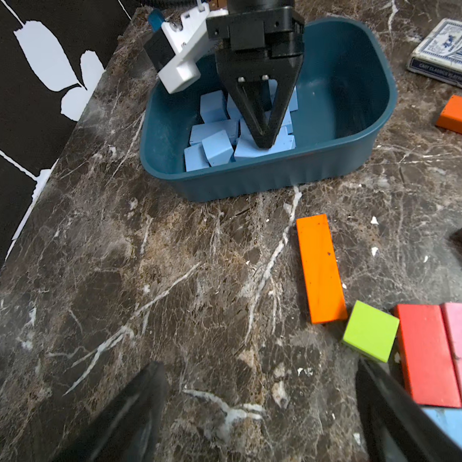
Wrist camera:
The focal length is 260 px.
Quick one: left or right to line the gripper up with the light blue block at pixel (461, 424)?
Right.
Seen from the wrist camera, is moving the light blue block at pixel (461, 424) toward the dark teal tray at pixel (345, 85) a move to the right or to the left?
Left.
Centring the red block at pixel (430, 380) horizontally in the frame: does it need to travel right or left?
Left.
